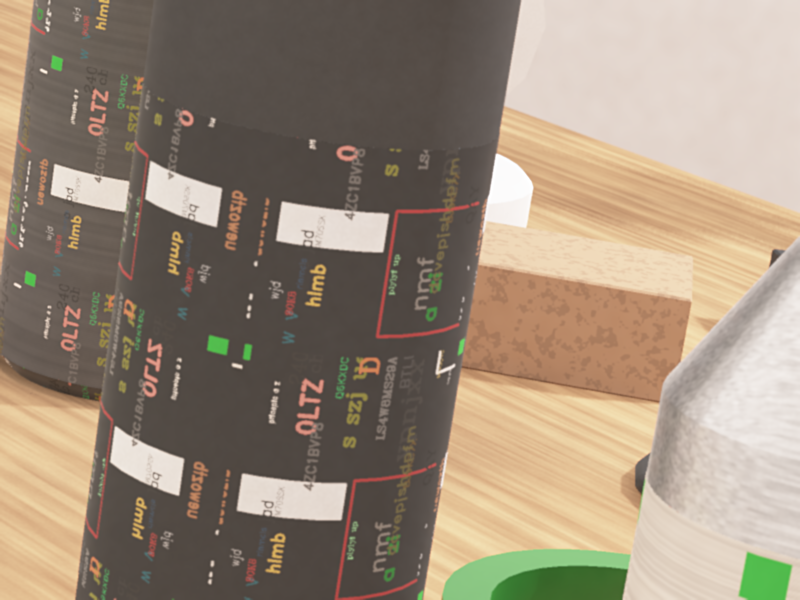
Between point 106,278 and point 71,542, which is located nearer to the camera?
point 71,542

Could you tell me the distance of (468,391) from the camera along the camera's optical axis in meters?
0.95

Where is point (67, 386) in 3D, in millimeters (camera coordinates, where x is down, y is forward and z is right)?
(26, 875, -102)

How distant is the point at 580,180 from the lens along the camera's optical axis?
130.6 centimetres

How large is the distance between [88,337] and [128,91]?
3.03 inches

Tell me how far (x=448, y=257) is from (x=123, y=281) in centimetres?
6.9

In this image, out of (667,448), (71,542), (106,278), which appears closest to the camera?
(667,448)

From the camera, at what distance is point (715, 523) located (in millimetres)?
512

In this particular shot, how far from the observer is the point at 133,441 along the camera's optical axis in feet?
1.96

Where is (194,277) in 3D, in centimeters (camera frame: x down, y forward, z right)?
(-0.5, 58.1, -4.2)

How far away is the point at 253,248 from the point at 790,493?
0.424 feet

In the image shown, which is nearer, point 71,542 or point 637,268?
point 71,542

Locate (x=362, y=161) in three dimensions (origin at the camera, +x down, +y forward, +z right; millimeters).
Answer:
(-28, 570, -7)

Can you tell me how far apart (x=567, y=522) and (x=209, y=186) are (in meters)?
0.29

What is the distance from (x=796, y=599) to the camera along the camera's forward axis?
506mm

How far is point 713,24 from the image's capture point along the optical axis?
3547 mm

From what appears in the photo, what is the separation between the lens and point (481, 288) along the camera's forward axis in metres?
0.97

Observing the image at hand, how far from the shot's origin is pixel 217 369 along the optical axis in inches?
22.91

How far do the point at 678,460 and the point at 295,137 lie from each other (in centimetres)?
10.6

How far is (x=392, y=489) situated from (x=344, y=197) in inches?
2.60

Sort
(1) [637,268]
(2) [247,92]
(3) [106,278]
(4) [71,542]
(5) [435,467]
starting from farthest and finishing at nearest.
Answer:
(1) [637,268]
(3) [106,278]
(4) [71,542]
(5) [435,467]
(2) [247,92]

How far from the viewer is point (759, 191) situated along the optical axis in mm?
3564

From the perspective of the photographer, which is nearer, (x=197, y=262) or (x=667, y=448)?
(x=667, y=448)
